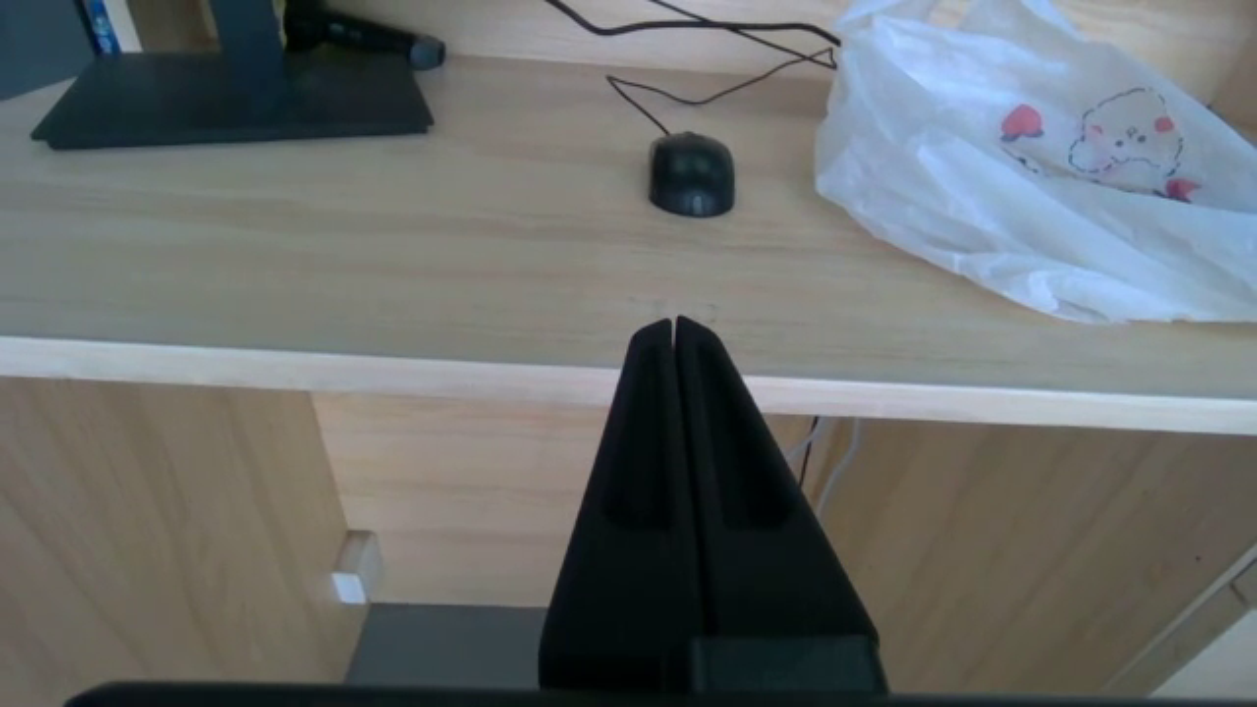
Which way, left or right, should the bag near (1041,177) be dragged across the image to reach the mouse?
left
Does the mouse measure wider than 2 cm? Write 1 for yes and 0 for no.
1
